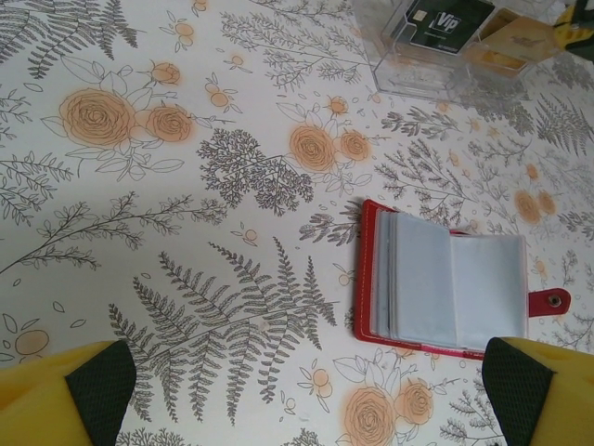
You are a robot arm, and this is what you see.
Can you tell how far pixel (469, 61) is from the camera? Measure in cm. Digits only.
37.3
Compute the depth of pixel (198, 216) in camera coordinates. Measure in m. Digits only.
0.224
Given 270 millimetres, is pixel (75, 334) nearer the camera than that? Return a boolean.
True
